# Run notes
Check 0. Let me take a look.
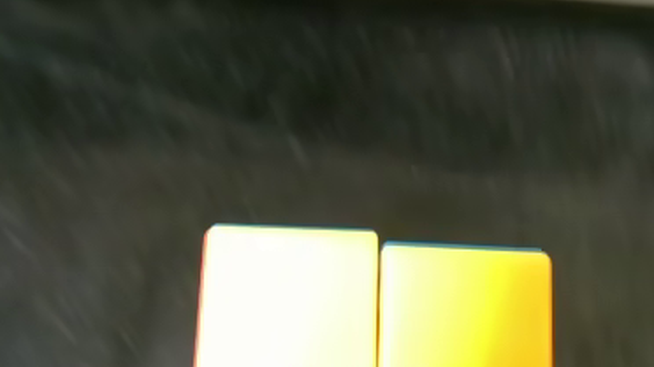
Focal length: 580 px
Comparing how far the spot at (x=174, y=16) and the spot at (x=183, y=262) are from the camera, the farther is the spot at (x=174, y=16).
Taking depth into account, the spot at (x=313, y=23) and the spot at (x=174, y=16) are 59mm apart.
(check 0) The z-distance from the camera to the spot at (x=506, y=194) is 227mm.
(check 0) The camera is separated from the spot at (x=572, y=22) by 254mm.
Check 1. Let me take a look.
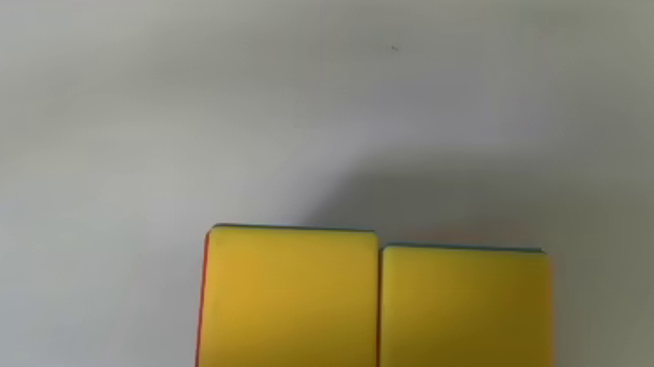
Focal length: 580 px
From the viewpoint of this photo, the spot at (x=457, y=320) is 81mm away.
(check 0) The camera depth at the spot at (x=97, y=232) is 224mm.
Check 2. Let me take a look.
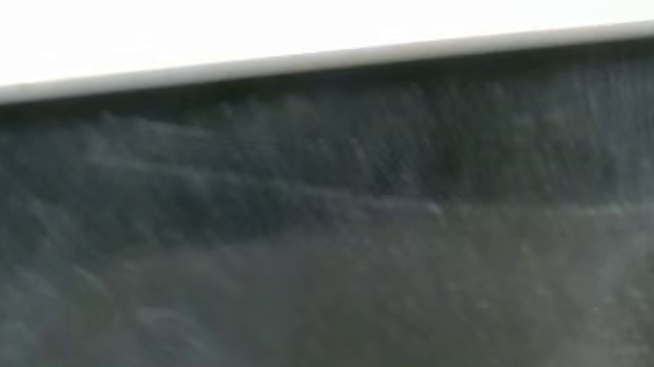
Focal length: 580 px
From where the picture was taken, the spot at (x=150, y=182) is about 258mm away.
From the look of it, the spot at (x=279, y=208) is 250mm from the camera.
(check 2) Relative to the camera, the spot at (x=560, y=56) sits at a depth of 282mm.
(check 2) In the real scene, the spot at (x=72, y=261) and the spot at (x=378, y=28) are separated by 158mm, point to point.
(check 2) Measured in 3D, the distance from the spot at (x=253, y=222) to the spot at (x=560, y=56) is 169mm.
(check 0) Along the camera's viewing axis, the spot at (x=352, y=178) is 230mm out.
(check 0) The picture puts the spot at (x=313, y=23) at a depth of 254mm.
